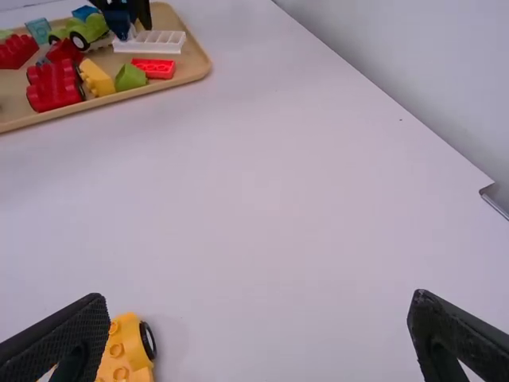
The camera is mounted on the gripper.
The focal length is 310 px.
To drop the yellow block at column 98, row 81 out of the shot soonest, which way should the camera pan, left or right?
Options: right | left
right
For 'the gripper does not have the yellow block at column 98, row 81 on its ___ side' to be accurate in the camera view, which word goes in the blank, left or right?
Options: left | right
right
